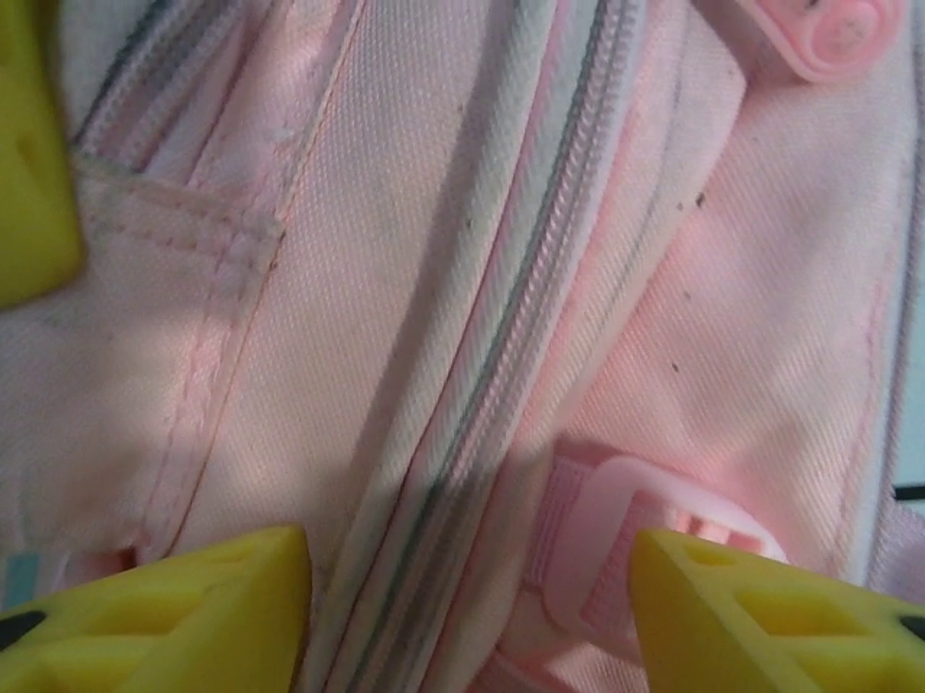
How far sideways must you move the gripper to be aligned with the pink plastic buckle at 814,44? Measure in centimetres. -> Around 5.8 centimetres to the right.
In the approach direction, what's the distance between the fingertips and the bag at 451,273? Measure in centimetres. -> 1.7 centimetres.
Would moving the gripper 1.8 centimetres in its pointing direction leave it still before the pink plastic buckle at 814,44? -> Yes.
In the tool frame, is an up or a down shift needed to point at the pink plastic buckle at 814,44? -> Move up.
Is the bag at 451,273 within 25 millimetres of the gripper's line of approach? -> No.
